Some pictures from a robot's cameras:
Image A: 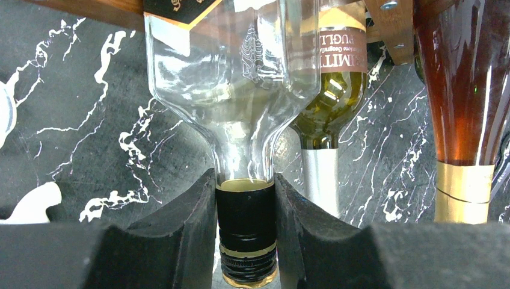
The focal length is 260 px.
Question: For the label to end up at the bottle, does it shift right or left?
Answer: Right

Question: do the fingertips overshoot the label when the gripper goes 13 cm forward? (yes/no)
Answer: Yes

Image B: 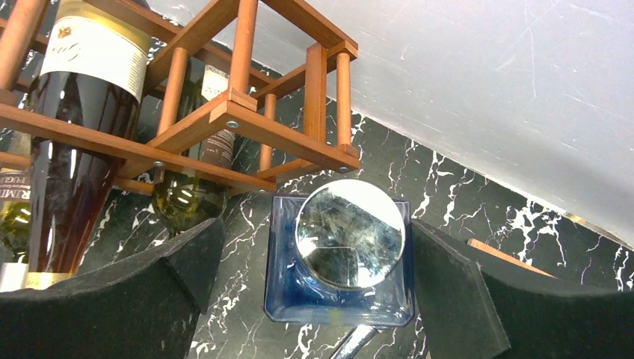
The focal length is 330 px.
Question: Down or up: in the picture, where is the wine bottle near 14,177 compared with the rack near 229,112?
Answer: Down

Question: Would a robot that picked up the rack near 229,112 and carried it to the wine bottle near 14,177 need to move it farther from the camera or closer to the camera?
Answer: Farther

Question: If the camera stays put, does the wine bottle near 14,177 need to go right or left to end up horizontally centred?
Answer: Right

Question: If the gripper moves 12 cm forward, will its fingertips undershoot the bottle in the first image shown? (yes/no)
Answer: No

